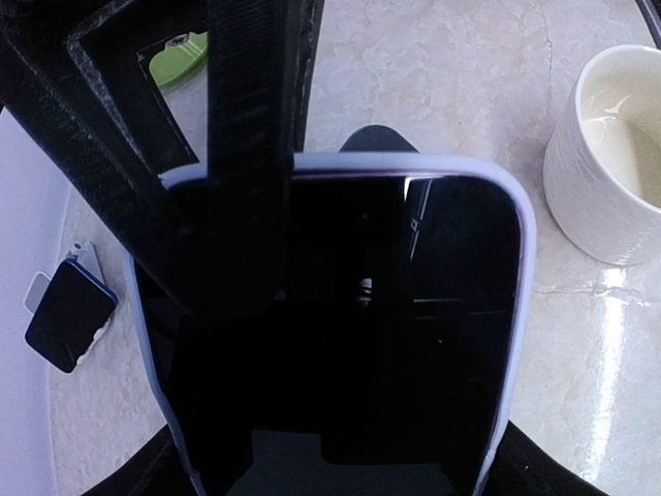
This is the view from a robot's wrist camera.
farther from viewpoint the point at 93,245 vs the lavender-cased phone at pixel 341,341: The point at 93,245.
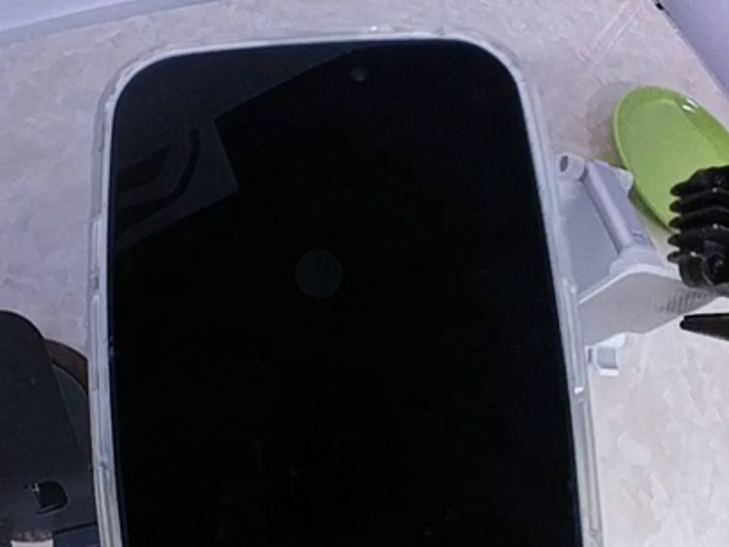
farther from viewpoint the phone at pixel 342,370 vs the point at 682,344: The point at 682,344.
